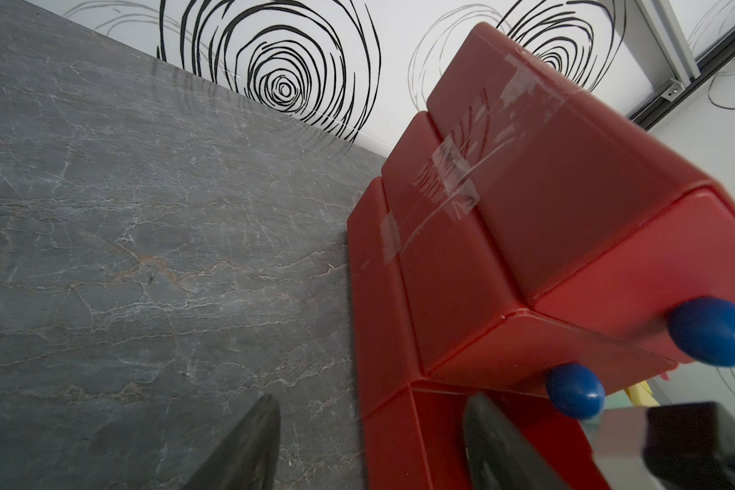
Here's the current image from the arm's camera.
Measured along the approach axis, the fingertips are short of the blue knob at pixel (715,332) by 1.5 inches.
Seen from the wrist camera, the blue knob at pixel (715,332) is offset from the fingertips by 6.0 inches right.
